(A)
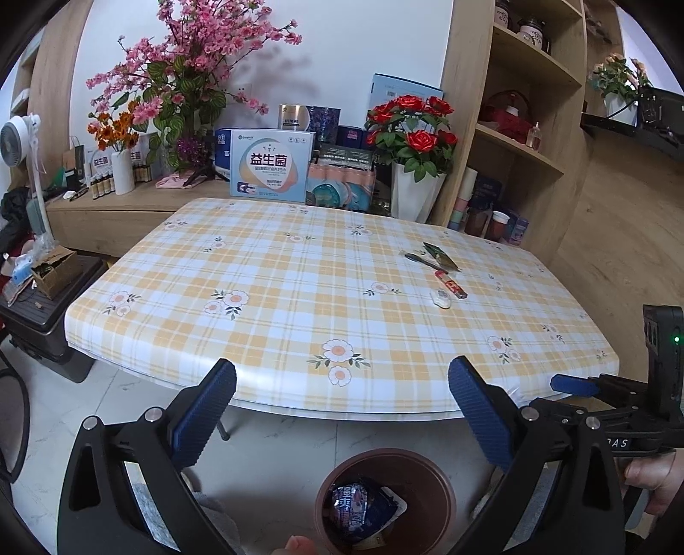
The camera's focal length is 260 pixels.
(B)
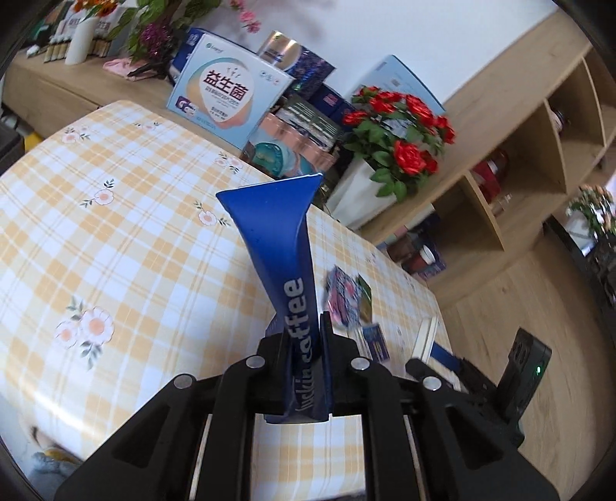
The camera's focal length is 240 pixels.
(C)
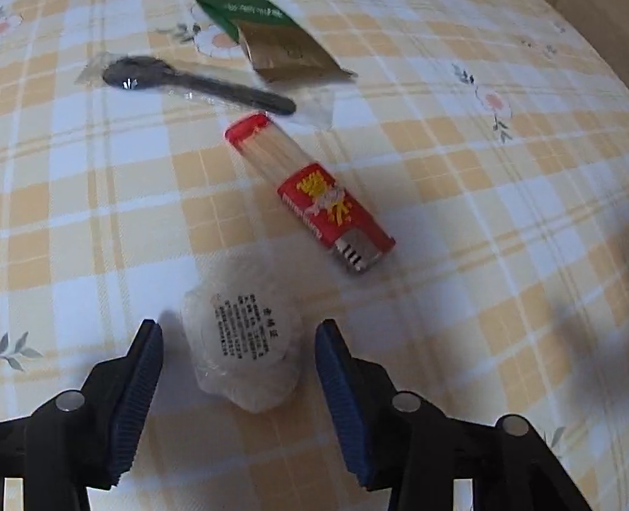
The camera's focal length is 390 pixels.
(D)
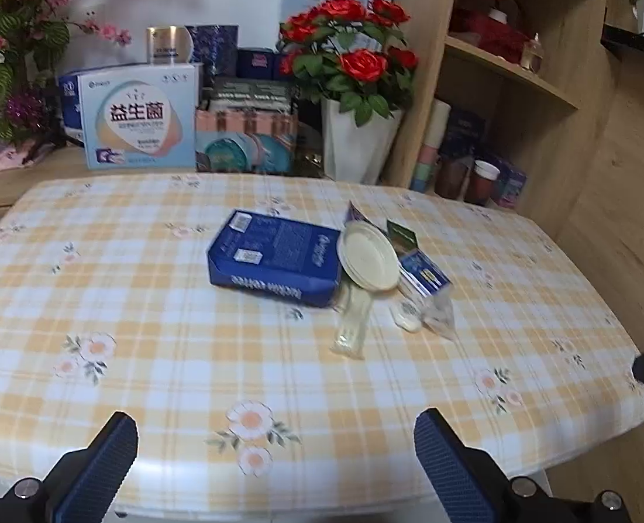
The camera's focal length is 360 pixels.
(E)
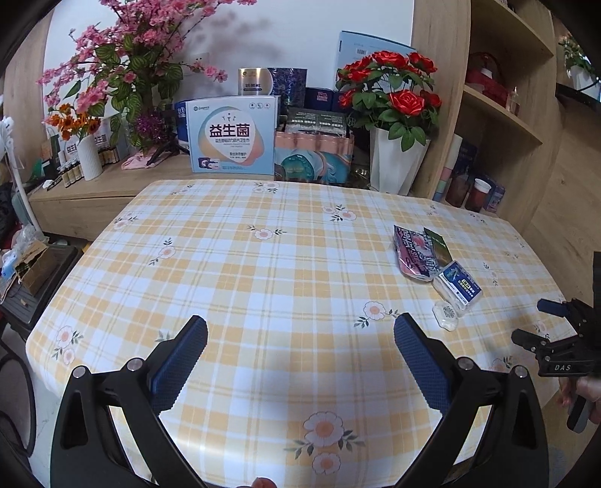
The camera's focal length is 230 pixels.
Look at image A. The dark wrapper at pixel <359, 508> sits 42.0 cm from the camera.
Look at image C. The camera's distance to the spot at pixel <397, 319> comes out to 14.8 cm.
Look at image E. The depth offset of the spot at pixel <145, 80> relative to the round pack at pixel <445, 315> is 26.7 cm.
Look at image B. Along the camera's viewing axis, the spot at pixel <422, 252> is 76.6 cm out.
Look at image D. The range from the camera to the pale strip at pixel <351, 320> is 39.9 cm.
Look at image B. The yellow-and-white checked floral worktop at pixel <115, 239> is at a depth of 21.8 cm.
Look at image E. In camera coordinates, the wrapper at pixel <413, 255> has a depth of 34.7 cm.
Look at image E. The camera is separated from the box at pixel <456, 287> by 28.4 cm.
